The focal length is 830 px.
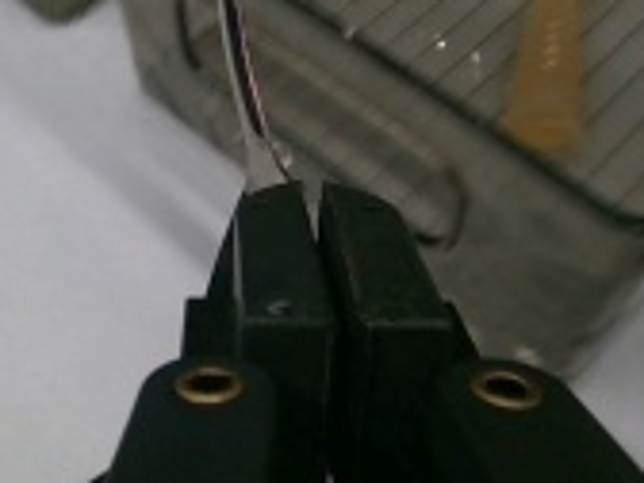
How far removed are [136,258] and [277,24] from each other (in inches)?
3.14

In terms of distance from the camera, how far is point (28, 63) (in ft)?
0.838

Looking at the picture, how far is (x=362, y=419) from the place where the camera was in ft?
0.257

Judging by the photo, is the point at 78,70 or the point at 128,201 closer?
the point at 128,201

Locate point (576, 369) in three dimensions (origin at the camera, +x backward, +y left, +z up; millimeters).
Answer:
(-197, -56, -29)

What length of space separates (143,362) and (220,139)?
66 millimetres

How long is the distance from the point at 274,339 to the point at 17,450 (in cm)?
14.1

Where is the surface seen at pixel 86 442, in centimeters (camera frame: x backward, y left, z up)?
(-19.3, 5.6, -4.7)

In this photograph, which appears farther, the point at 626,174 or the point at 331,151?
the point at 626,174

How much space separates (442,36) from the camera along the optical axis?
0.261 m

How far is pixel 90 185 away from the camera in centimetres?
23.1

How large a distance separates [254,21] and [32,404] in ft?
0.346

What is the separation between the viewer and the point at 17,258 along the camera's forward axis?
0.218 m

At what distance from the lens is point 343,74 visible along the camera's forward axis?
0.167 meters

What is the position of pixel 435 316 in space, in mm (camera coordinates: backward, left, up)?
(-78, -10, -7)

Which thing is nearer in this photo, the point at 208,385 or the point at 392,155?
the point at 208,385

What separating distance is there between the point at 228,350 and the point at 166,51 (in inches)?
5.96

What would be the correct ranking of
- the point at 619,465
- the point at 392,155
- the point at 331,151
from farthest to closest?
the point at 331,151
the point at 392,155
the point at 619,465

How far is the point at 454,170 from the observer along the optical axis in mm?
162

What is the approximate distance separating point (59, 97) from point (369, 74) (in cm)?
12.6

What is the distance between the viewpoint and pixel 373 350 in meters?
0.076

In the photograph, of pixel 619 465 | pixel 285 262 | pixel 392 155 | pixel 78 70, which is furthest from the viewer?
pixel 78 70

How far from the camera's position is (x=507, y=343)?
0.636 feet
